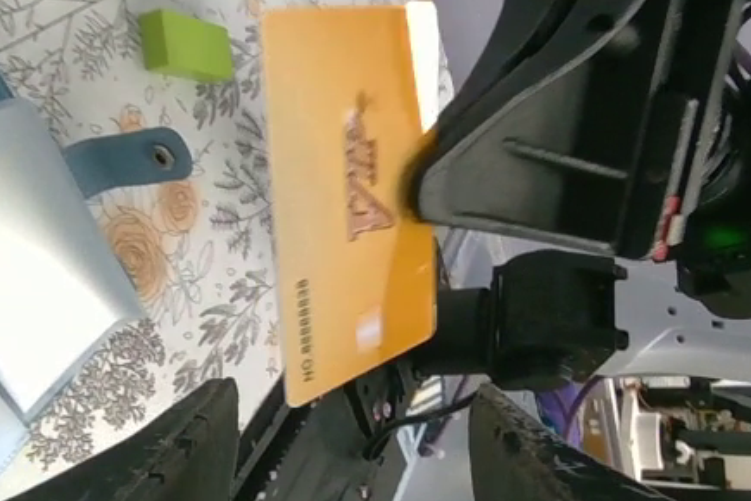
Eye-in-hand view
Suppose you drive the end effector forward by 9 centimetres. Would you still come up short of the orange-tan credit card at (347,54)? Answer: No
